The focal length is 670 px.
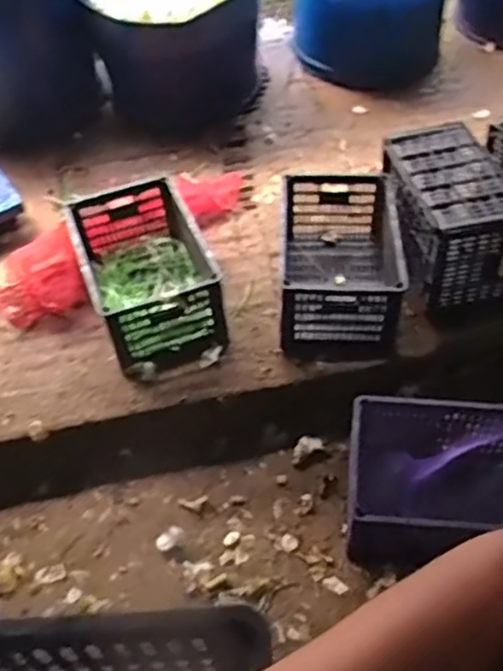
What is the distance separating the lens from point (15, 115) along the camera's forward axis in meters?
2.367

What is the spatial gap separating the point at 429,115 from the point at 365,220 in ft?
1.894

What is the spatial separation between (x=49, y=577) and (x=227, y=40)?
5.808 feet

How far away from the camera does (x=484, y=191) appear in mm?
1624

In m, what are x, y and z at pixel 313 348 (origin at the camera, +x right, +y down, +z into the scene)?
(0.154, 0.033, 1.655)

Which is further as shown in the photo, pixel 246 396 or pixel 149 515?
pixel 246 396

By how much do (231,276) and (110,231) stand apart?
37.4 centimetres

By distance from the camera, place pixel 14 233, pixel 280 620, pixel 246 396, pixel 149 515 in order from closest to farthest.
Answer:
pixel 280 620
pixel 149 515
pixel 246 396
pixel 14 233

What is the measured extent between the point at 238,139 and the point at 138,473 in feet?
3.838

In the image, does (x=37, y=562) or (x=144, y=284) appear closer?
(x=37, y=562)

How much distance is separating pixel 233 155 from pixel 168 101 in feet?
1.128

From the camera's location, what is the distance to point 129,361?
1660 mm

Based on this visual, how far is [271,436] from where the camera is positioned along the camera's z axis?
5.627 ft

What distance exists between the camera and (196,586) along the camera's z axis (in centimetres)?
141.4

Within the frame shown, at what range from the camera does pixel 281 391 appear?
5.484 feet

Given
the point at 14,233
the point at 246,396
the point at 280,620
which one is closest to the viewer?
the point at 280,620

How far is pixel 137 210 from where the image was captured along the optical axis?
1830 mm

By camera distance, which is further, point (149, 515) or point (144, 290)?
point (144, 290)

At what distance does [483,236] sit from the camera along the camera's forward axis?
1.549m

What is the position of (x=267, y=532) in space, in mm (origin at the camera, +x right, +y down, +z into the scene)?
(37, 442, 1495)

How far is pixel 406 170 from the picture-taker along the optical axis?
5.582 ft

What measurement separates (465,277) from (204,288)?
629mm

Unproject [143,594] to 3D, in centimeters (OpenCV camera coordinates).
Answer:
(-23.5, 56.6, 145.7)
